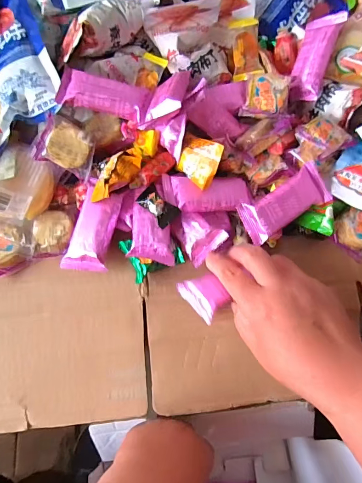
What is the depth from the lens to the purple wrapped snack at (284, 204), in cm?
34.1
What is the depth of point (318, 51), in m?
0.357
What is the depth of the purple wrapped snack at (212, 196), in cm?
34.2
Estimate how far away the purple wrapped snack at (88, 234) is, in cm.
33.8
